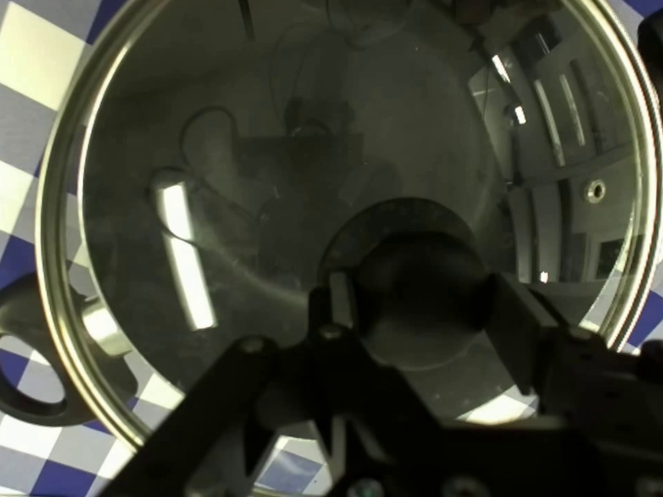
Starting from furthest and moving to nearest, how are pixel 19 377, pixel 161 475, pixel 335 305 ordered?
pixel 19 377, pixel 335 305, pixel 161 475

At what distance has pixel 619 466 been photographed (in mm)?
77

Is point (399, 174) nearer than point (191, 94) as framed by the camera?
No

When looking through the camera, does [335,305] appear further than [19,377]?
No

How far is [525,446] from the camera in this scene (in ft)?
0.302

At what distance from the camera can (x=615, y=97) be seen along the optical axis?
0.638 ft

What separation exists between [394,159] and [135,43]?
9.9cm

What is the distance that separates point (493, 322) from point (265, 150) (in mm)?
101

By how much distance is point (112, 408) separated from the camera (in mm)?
190

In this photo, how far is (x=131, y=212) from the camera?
183 mm

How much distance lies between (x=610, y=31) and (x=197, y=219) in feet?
0.542

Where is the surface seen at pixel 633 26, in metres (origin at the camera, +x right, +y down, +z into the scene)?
(0.182, -0.134, 0.308)

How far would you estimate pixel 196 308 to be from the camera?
197 mm

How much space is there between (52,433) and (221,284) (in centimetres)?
29.7

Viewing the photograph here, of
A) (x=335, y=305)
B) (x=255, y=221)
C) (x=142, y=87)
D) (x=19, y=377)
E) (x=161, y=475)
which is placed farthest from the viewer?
(x=19, y=377)

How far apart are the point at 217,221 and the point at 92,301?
0.056m

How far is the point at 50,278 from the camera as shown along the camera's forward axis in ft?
0.591

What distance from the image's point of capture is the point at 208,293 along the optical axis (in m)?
0.197

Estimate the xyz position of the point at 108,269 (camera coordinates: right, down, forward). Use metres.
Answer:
(-0.082, 0.008, 0.185)

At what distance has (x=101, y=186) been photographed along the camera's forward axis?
178mm

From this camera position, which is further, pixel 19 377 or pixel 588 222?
pixel 19 377

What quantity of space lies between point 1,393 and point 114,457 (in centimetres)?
19.8

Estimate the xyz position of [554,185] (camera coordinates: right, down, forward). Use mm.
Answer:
(92, -26, 210)
